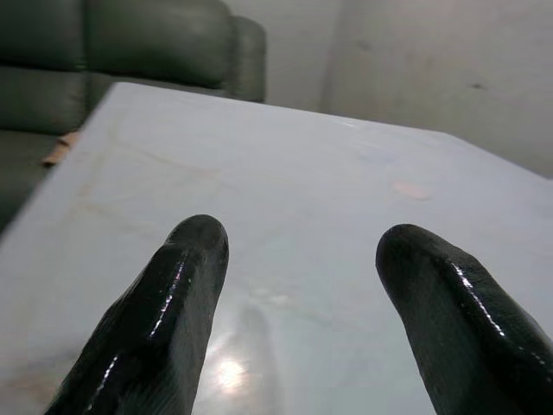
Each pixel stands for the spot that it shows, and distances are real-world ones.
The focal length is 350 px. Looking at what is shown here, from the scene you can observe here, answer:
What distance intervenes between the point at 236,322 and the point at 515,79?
3.170 feet

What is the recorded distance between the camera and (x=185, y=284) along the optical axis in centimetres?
6.6

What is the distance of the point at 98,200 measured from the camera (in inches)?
11.50

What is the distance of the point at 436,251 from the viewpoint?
0.078 m

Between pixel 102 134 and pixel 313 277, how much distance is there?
32.3 centimetres

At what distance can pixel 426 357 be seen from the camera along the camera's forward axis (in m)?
0.078

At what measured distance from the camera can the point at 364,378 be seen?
0.189 metres

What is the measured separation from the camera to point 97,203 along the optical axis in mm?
288

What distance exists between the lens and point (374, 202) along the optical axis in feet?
1.326

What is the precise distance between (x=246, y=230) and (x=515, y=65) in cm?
90.5

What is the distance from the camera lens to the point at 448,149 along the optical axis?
2.602 ft

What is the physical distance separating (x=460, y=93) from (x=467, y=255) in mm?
1057

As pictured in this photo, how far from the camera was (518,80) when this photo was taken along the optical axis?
864 mm

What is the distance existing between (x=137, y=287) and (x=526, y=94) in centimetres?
103.4

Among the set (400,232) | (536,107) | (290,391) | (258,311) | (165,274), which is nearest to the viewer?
(165,274)

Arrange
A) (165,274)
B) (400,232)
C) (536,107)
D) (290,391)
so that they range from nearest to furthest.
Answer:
(165,274), (400,232), (290,391), (536,107)

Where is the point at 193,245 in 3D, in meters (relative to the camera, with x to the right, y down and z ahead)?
(-0.020, 0.009, 0.079)

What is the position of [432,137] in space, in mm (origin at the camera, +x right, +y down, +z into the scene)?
(354, -160, 838)

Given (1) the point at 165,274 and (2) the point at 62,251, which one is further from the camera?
(2) the point at 62,251

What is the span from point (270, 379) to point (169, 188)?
8.38 inches

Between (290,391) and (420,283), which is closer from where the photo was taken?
(420,283)

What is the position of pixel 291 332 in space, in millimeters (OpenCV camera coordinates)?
(5, 74, 208)

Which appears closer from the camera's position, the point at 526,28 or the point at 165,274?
the point at 165,274
